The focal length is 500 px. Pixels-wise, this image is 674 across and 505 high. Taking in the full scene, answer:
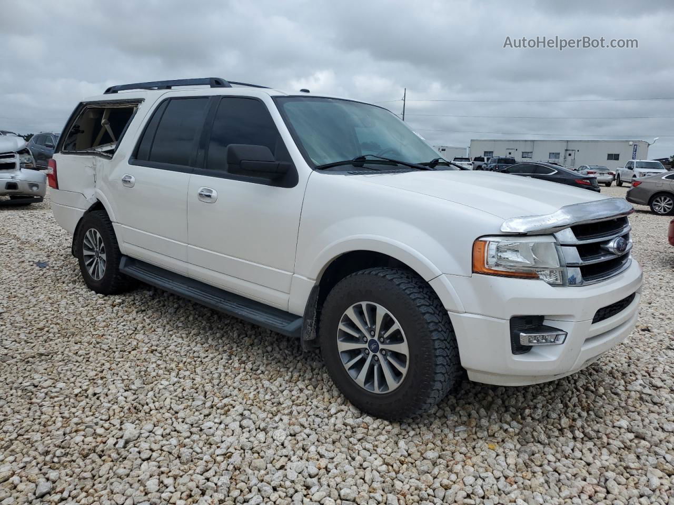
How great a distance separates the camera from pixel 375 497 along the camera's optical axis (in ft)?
7.71

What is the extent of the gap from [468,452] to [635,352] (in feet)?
6.88

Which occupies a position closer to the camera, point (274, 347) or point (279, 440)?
point (279, 440)

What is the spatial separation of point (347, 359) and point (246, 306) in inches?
35.3

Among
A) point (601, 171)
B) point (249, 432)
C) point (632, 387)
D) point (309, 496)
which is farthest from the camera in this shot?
point (601, 171)

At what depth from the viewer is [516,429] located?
9.49 ft

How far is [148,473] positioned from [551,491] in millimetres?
1962

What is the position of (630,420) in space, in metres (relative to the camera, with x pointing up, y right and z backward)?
(-1.02, 1.78, -3.03)

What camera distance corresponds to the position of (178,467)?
99.1 inches

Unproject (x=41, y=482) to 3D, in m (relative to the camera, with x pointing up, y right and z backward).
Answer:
(-1.09, -1.39, -2.36)

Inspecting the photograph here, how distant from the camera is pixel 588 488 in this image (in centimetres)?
243

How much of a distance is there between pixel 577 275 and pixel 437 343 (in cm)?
76

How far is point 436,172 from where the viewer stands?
3344 mm

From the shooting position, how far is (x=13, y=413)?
294 cm

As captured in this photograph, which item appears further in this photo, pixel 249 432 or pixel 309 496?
pixel 249 432

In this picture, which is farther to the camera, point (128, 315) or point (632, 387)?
point (128, 315)

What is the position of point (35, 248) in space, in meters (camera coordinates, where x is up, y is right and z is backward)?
(0.06, -4.30, -7.13)

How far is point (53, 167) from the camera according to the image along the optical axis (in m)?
5.25

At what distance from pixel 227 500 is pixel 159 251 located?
2.32 meters

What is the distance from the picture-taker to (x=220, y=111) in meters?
3.73

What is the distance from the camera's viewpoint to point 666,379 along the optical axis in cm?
354

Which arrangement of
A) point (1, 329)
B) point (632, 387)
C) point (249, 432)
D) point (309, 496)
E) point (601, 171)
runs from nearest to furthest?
point (309, 496), point (249, 432), point (632, 387), point (1, 329), point (601, 171)

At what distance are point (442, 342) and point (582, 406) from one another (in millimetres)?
1264
